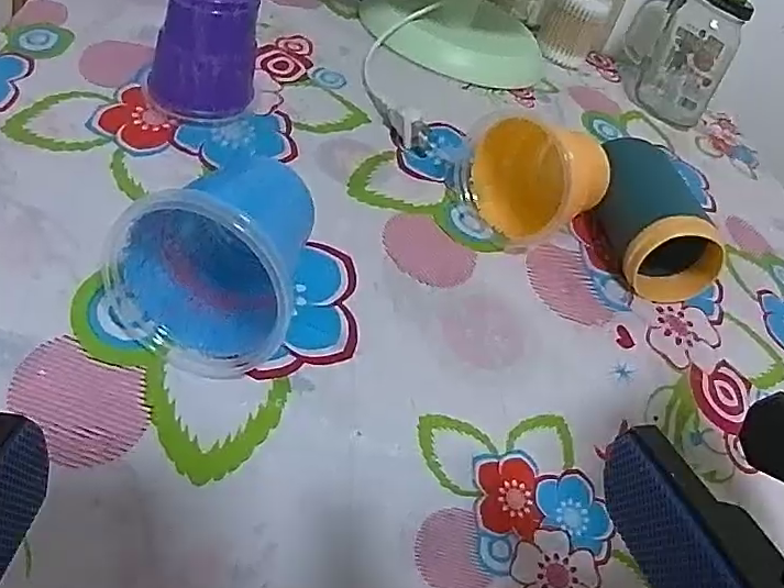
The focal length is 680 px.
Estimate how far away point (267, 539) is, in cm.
22.3
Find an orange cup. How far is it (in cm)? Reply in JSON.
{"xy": [534, 180], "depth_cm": 37.7}
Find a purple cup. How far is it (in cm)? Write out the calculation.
Position in the image: (205, 43)
Endpoints: (157, 41), (256, 50)
Size in pixels = sqrt((256 - 157)**2 + (50 - 41)**2) = 99 px
Real size ~ 5.9 cm
Depth = focal length * real size / size in pixels = 680 * 5.9 / 99 = 40.5 cm
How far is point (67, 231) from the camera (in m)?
0.311
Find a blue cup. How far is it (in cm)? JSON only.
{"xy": [216, 268], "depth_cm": 29.2}
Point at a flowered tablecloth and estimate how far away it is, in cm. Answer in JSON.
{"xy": [315, 559], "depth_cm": 22.0}
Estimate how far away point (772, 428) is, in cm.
12.4
